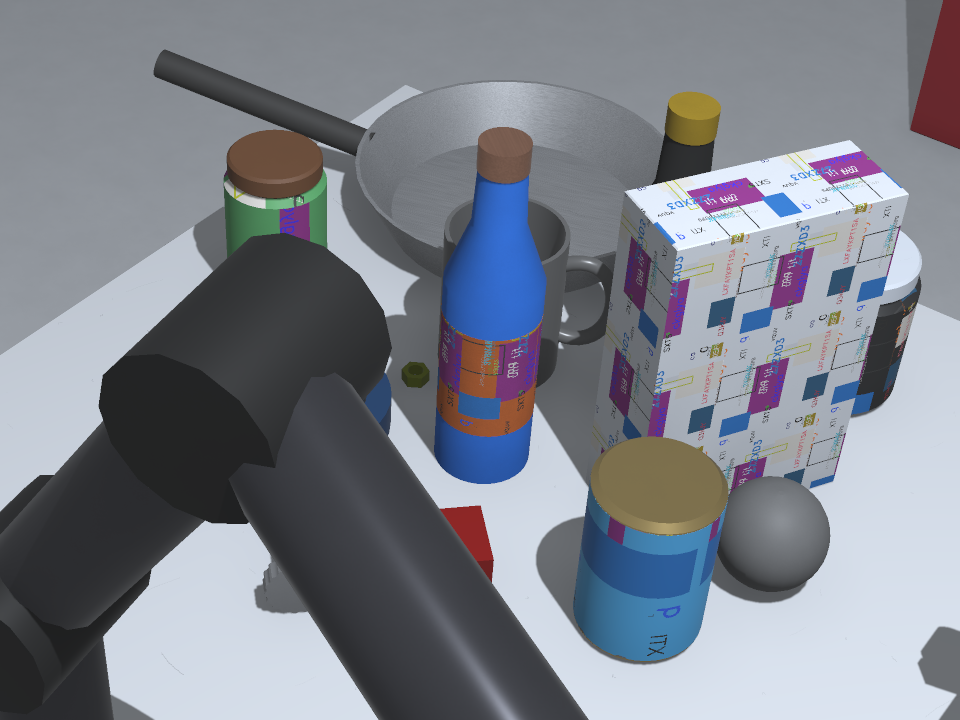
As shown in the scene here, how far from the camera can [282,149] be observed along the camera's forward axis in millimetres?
1133

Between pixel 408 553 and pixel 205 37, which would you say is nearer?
pixel 408 553

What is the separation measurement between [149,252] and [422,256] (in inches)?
58.92

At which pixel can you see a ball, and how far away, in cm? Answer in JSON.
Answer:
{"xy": [773, 534], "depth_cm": 95.9}

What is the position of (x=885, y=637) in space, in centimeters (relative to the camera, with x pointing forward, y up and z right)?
(98.1, -15.9, 23.2)

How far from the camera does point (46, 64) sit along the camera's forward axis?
9.893 feet

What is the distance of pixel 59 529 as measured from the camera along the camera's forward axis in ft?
2.08

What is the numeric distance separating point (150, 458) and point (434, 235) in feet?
2.30

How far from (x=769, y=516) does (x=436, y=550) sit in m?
0.47

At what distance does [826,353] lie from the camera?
99.1 cm

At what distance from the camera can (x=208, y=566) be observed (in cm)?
99.3

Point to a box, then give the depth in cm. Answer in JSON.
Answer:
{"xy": [748, 311], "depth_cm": 93.8}

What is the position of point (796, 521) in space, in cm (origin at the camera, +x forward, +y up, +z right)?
(96.2, -9.1, 17.8)

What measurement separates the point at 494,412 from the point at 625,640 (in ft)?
0.53

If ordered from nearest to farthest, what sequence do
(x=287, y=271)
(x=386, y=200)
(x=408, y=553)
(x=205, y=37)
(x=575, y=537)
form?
(x=408, y=553) < (x=287, y=271) < (x=575, y=537) < (x=386, y=200) < (x=205, y=37)

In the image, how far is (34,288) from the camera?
2536 millimetres

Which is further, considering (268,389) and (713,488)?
(713,488)

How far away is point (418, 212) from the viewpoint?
4.155 feet

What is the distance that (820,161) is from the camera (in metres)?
0.95
